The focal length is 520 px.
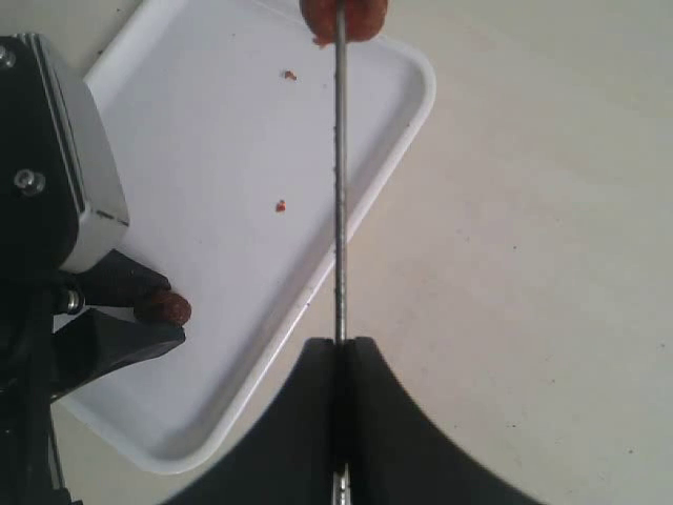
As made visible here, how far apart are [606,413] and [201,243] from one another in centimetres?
21.7

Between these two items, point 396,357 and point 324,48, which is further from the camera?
point 324,48

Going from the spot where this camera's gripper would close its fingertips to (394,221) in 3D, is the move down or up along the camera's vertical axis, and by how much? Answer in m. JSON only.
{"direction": "up", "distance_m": 0.039}

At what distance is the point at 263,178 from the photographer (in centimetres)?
29.1

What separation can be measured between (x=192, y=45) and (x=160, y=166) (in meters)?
0.079

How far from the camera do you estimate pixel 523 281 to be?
0.839 feet

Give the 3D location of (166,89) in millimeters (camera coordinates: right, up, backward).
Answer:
(-101, 85, -314)

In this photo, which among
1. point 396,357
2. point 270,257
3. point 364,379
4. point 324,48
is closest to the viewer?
point 364,379

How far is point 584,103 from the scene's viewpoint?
0.272 meters

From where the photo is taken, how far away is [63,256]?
14.6cm

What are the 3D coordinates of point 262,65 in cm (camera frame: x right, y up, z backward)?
(-4.3, 9.8, -30.8)

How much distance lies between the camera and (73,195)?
14.3cm

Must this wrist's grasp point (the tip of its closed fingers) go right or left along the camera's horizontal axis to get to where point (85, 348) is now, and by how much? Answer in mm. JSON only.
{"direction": "left", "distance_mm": 91}

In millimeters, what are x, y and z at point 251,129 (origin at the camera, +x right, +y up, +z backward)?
(-48, 59, -299)

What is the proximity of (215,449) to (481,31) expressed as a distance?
26.4 centimetres

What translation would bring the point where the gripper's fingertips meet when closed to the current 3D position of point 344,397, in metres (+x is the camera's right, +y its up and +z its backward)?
(0.000, 0.000, 0.014)

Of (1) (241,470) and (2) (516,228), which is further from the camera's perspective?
(2) (516,228)

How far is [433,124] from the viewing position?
282mm

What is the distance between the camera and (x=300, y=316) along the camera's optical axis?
269 millimetres

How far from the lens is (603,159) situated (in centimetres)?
26.4

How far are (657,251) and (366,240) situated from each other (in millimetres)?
139

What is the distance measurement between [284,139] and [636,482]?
0.238 meters

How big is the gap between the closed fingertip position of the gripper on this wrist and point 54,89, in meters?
0.108

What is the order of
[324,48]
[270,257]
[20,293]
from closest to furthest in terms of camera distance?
[20,293] < [270,257] < [324,48]

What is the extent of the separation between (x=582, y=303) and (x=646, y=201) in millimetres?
60

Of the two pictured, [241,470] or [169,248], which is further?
[169,248]

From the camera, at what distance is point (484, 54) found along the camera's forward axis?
288mm
